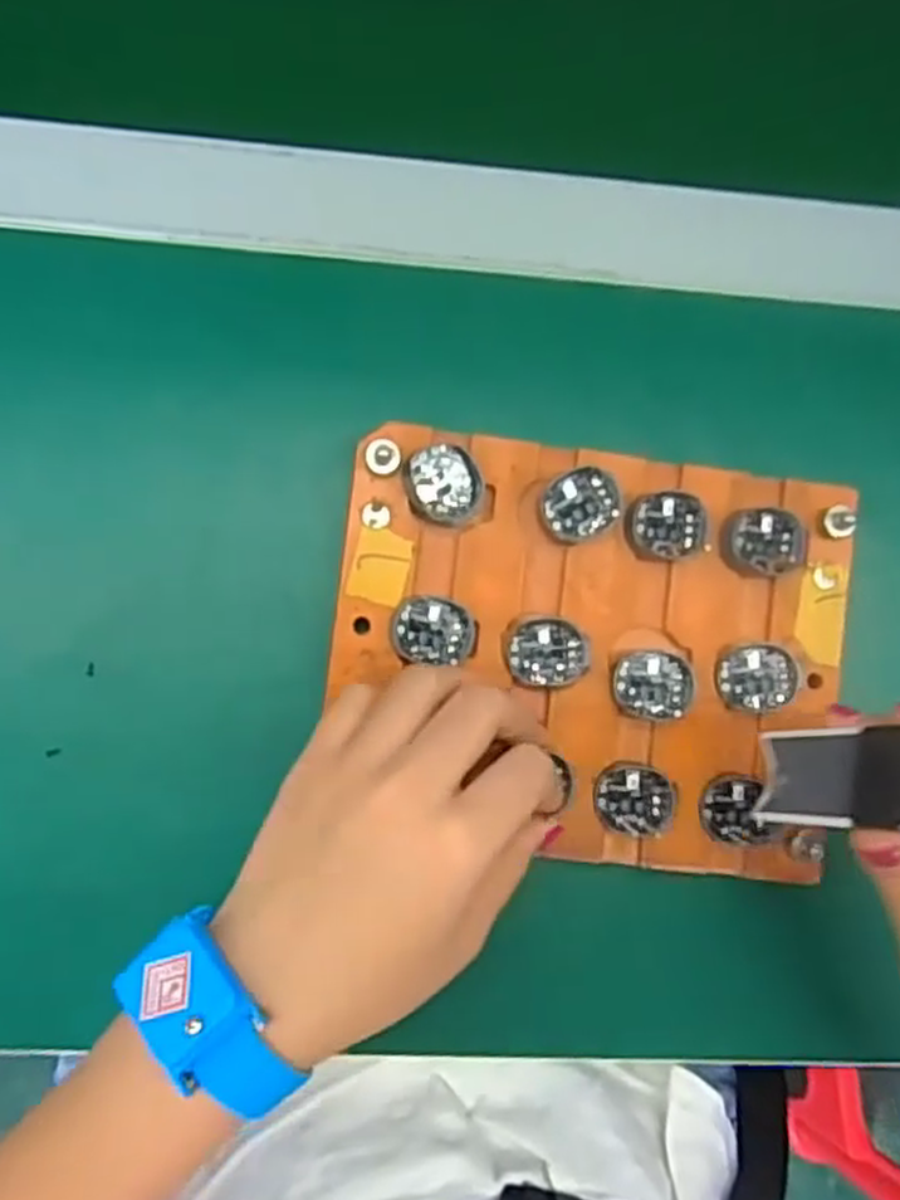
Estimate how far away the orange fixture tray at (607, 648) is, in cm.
34.1
